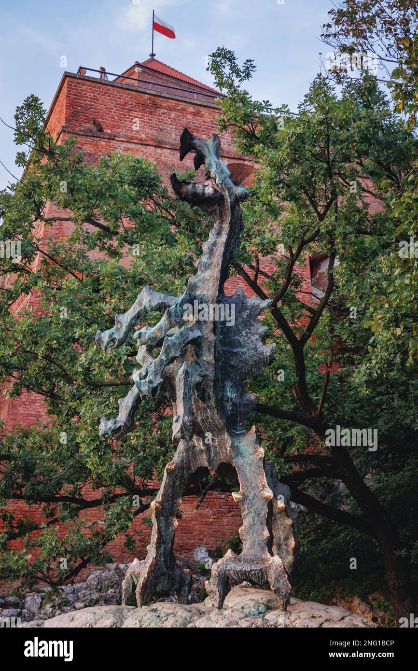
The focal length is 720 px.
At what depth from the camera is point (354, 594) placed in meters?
12.9

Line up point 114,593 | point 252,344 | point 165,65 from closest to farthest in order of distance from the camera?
point 252,344 → point 114,593 → point 165,65

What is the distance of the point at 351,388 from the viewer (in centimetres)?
1161

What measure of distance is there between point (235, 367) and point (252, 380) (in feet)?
11.1

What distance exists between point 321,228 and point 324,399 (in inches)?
99.0

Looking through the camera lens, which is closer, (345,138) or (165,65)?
(345,138)

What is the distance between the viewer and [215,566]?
237 inches

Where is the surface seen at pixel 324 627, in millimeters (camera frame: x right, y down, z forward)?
(946, 2402, 5891)

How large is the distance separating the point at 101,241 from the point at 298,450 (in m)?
5.21

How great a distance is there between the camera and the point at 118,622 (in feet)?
19.7

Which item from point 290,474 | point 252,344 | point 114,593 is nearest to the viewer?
point 252,344

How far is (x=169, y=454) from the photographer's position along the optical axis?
404 inches

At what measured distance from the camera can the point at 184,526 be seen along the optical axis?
53.1 ft

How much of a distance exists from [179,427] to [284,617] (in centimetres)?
181

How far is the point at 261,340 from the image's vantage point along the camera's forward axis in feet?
23.8

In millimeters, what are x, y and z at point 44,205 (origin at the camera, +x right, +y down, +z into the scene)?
(-2979, -2351, 12953)

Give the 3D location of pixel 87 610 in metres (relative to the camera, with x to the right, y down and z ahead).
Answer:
(-1.07, 2.43, 6.31)

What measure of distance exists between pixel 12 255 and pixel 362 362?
6.04 m

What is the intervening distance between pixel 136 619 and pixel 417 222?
478cm

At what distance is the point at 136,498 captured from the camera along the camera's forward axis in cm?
1061

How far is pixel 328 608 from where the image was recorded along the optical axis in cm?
654

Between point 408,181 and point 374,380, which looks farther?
point 374,380

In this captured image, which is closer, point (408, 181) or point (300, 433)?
point (408, 181)
